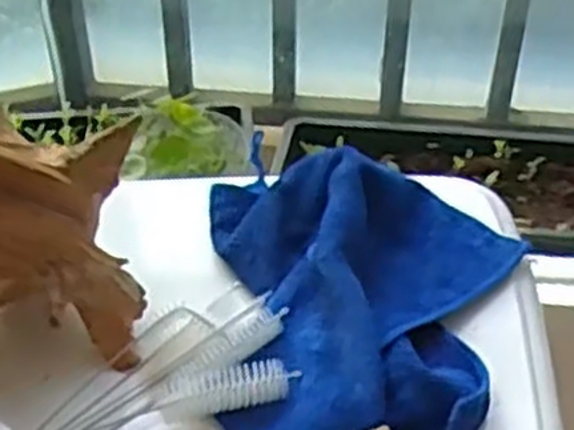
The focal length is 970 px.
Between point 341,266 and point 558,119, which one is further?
point 558,119

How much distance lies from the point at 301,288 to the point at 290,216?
2.26 inches

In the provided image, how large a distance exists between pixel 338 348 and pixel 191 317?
0.077m

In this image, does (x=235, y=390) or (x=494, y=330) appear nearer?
(x=235, y=390)

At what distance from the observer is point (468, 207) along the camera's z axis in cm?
59.0

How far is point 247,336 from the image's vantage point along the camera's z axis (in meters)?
0.487

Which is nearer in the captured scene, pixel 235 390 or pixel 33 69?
pixel 235 390

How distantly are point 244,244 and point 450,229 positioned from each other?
0.391 ft

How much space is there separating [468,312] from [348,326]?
7.3 centimetres

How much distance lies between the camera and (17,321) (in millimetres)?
526

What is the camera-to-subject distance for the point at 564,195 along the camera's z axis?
38.85 inches

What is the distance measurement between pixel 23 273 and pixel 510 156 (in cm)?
65.5

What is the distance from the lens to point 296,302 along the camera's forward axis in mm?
502

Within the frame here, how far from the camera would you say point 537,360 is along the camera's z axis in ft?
1.627

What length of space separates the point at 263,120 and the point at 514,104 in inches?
10.89

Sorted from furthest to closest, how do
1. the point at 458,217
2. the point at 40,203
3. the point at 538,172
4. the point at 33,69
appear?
the point at 33,69
the point at 538,172
the point at 458,217
the point at 40,203

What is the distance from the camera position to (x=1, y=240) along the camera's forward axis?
0.440 metres

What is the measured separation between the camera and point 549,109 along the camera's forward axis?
1.071 m

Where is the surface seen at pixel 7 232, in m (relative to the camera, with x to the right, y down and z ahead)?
(-0.128, 0.008, 0.439)

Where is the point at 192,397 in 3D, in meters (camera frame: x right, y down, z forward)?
(-0.045, 0.086, 0.456)

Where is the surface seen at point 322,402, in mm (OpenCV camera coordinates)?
(17, 89, 456)

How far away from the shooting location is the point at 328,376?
46.6 cm

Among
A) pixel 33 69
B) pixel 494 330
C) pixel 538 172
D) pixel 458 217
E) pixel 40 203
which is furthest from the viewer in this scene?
pixel 33 69
